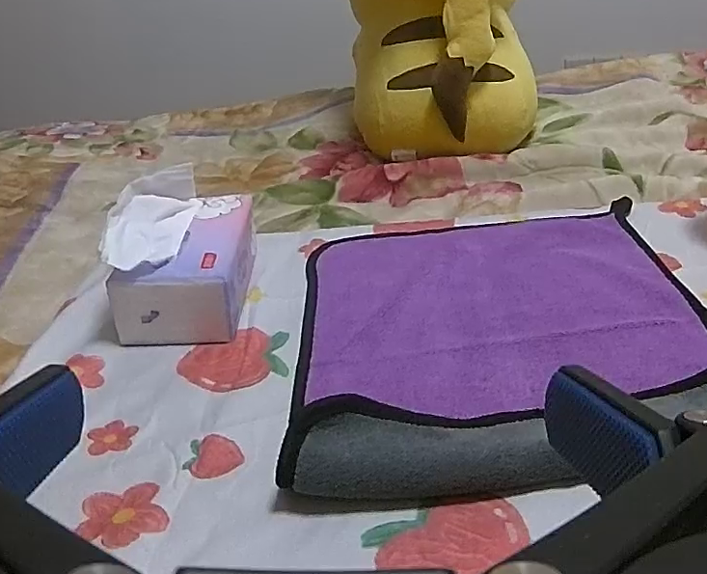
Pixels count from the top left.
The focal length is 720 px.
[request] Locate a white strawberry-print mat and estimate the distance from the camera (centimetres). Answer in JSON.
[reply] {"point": [159, 389], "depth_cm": 48.0}
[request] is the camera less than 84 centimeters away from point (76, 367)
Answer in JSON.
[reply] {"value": true}
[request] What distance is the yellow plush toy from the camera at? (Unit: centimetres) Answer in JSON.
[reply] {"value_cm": 82.6}
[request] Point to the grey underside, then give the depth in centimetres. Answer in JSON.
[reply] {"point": [429, 456], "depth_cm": 37.4}
